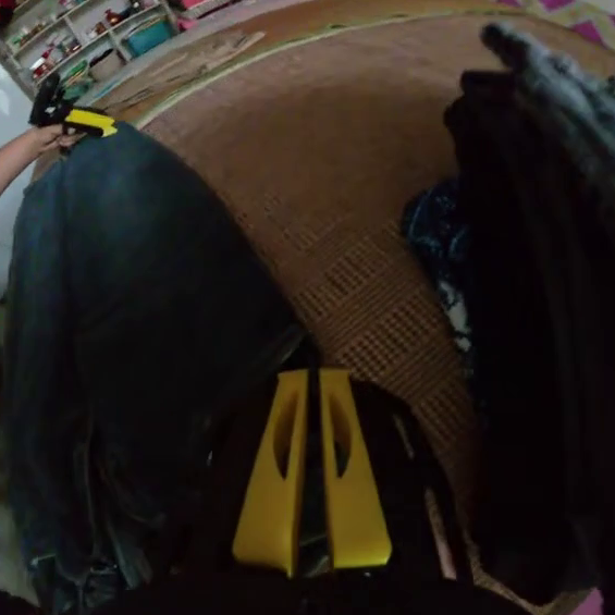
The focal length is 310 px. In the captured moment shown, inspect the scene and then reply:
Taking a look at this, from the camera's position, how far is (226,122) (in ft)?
1.608

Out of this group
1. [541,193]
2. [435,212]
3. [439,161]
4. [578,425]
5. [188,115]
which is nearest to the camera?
[578,425]

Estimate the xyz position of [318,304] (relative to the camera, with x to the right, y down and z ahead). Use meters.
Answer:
(0.009, -0.003, 0.261)

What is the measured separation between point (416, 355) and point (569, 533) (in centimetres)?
15.4

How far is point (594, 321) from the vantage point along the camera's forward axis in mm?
105

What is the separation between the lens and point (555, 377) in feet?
0.390

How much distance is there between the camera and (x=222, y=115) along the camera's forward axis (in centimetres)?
51.3

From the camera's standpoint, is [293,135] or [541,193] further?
[293,135]

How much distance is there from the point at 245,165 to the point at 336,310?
0.262m

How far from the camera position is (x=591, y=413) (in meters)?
0.096

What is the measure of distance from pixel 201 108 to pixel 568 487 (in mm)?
767

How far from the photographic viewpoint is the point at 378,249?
0.272 m

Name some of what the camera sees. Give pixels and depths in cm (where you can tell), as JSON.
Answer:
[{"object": "blue jeans", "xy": [132, 299]}, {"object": "straw mat", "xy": [317, 157], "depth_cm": 36.7}]

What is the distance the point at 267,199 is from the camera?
0.346 meters

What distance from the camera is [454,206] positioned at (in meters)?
0.221

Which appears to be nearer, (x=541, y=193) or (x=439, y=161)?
(x=541, y=193)

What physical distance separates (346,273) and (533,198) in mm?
159

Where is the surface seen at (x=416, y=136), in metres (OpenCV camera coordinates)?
(0.133, -0.221, 0.353)
